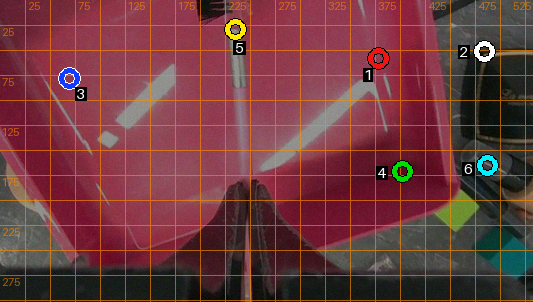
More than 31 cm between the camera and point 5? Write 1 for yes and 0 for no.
0
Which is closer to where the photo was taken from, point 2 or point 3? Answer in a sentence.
Point 3 is nearer.
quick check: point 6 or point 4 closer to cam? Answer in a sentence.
The nearer one is point 4.
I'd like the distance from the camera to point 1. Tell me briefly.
Roughly 18.8 cm.
